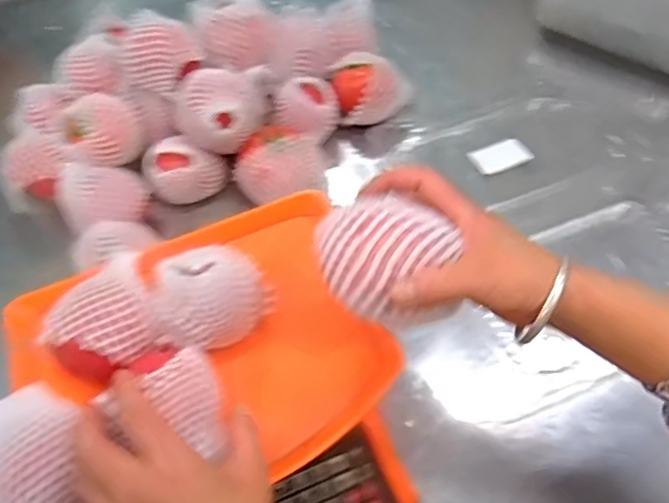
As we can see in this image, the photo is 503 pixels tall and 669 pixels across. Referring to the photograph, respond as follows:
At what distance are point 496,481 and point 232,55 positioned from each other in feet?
1.761

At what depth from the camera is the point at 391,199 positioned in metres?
0.357

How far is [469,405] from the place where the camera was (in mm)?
729

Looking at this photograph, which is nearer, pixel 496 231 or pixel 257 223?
pixel 496 231

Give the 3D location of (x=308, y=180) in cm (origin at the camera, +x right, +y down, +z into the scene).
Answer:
(-2.8, -7.7, 62.3)

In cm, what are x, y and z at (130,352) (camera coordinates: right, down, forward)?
(-14.7, 7.3, 40.8)

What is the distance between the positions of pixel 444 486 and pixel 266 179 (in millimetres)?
364

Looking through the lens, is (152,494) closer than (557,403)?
Yes

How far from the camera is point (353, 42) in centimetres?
70.1

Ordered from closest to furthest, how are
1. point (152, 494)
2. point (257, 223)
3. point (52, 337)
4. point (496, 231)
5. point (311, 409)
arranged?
point (152, 494), point (496, 231), point (52, 337), point (311, 409), point (257, 223)

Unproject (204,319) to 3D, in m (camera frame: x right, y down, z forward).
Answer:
(-0.093, 0.049, 0.407)

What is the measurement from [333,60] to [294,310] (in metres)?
0.358

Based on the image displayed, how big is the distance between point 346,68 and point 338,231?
0.386 m

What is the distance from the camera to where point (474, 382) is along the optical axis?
0.736 meters

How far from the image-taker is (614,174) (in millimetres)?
646

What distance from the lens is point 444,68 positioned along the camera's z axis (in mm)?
766

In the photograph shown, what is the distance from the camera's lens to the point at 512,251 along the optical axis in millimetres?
349

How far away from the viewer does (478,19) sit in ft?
2.647

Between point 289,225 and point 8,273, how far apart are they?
35.9 centimetres

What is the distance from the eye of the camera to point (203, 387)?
38.8 cm

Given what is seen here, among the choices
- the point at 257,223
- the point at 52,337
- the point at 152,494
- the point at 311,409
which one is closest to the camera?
the point at 152,494

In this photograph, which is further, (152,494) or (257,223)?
(257,223)

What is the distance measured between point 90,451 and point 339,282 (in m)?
0.172
